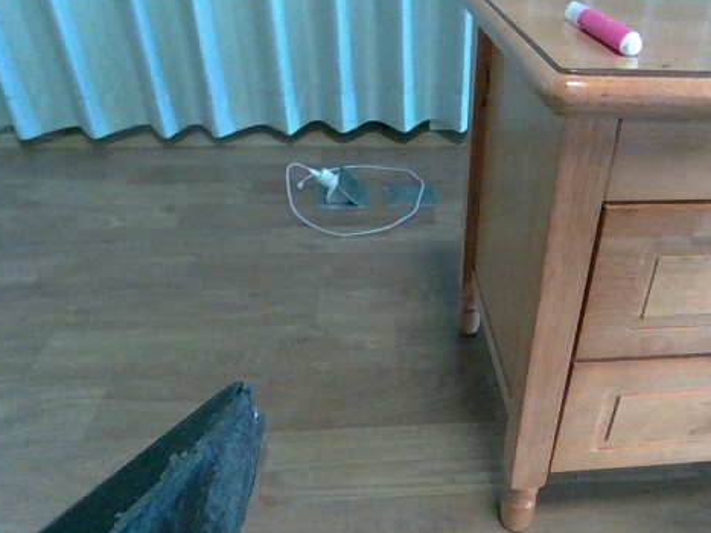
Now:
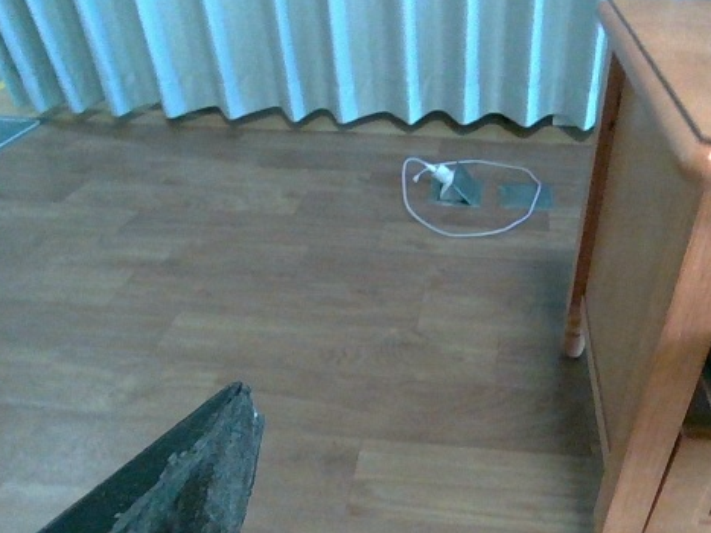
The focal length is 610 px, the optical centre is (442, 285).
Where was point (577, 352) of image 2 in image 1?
[474, 328]
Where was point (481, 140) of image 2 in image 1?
[363, 147]
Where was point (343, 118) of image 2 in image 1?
[219, 131]
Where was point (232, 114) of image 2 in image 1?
[96, 134]
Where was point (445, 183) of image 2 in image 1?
[330, 187]
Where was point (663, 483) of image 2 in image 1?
[561, 414]
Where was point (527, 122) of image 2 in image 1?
[406, 128]
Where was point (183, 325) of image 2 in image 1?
[60, 345]
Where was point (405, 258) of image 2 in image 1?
[296, 259]
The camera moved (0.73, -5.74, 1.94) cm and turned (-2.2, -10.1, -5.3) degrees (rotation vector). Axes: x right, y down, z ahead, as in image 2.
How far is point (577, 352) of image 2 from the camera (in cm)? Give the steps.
Match in image 1: (474, 328)
Lens distortion: small
With the camera's turn undone = (474, 328) rotated by (2.2, 10.1, 5.3) degrees = (580, 313)
Disparity in y = 313 - 352 = -39 px
Pixels from centre = 313 - 285 = 28 px
Depth = (focal length * move down - pixels from centre * move ahead) / disparity = (610 * (-5.74) - 28 * 1.94) / (-39) = (-3501.4 - 54.32) / (-39) = -3555.72 / (-39) = 91.2 cm
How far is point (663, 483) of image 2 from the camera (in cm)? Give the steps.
Match in image 1: (561, 414)
Lens distortion: small
With the camera's turn undone = (561, 414) rotated by (2.2, 10.1, 5.3) degrees = (664, 411)
Disparity in y = 411 - 483 = -72 px
Pixels from centre = 411 - 285 = 126 px
Depth = (focal length * move down - pixels from centre * move ahead) / disparity = (610 * (-5.74) - 126 * 1.94) / (-72) = (-3501.4 - 244.44) / (-72) = -3745.84 / (-72) = 52.0 cm
